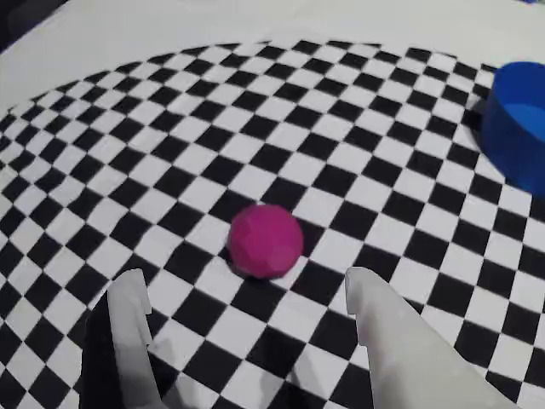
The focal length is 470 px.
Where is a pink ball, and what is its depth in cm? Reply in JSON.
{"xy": [266, 240], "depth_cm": 19.7}
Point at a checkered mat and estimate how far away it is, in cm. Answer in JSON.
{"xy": [341, 128], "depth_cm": 28.7}
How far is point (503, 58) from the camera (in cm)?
35.5
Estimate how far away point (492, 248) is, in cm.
22.8
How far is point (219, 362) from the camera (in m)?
0.190
